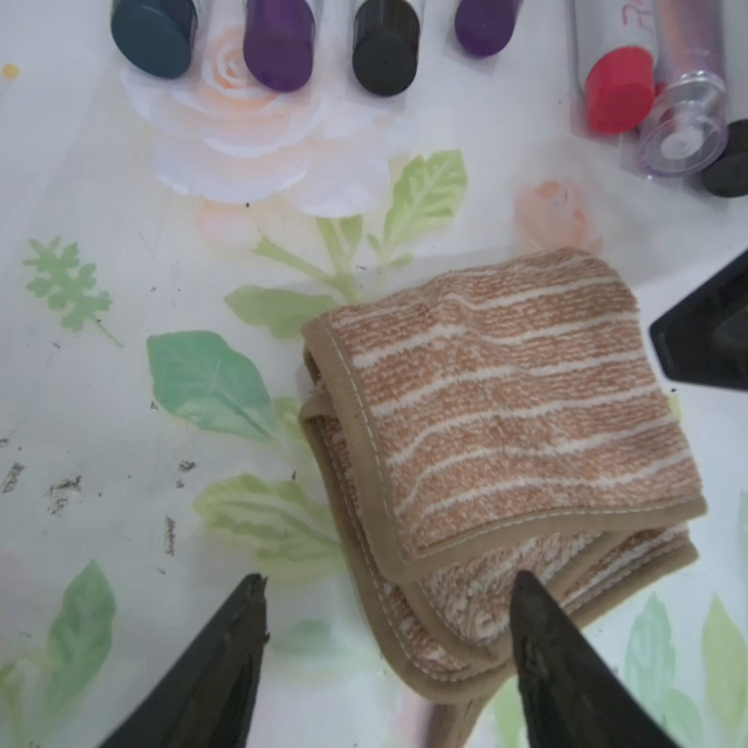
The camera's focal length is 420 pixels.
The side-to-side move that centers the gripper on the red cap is 9.9 cm to the right.
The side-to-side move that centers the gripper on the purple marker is 4.7 cm to the left.
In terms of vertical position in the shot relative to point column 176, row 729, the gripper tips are further up.
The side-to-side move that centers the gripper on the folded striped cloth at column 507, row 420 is 3.5 cm to the right.
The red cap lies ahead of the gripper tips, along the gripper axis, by 15.4 cm.
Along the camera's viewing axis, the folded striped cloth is 13.6 cm out.
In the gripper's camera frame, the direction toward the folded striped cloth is up.
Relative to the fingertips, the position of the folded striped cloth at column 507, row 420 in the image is higher.
